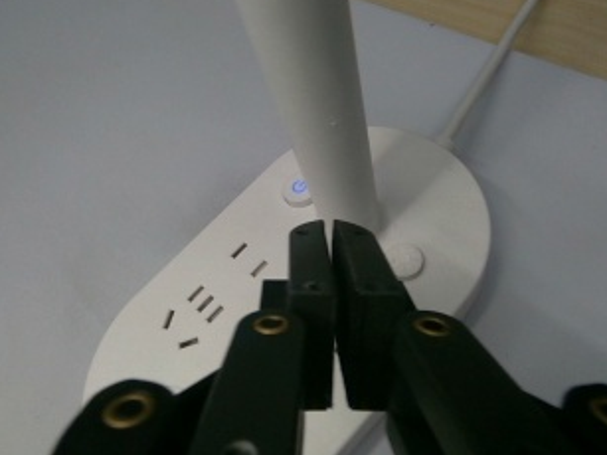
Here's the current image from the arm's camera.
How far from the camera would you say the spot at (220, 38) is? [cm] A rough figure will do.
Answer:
Approx. 29 cm
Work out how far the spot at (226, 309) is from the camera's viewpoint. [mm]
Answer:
Approx. 163 mm
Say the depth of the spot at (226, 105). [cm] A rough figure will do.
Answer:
Approx. 26 cm
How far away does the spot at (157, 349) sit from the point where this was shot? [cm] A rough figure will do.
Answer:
Approx. 16 cm
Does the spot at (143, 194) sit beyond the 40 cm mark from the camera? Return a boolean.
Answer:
False
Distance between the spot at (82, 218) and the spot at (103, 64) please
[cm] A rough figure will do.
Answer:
Approx. 14 cm
